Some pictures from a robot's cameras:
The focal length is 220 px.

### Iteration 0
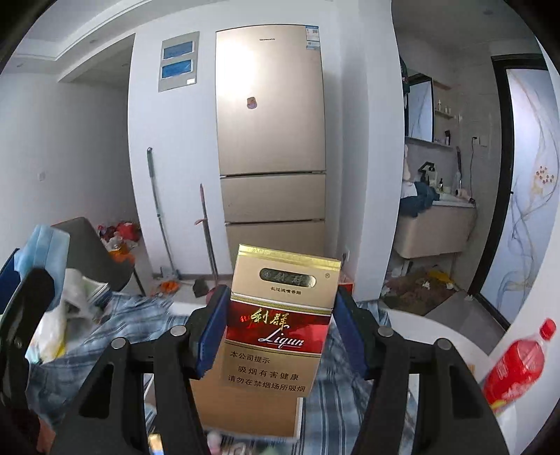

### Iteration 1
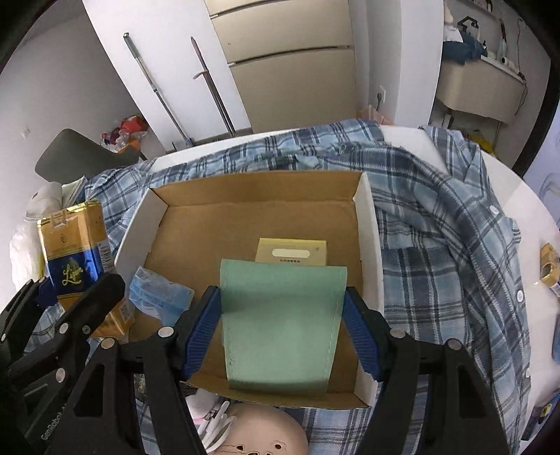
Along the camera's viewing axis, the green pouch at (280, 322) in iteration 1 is twelve centimetres out.
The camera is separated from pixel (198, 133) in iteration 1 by one hundred fifty-two centimetres.
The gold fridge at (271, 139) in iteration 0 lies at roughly ninety-five centimetres from the camera.
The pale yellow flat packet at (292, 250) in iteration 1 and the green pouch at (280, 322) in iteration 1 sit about seven centimetres from each other.
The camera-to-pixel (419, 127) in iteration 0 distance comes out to one hundred forty-three centimetres.
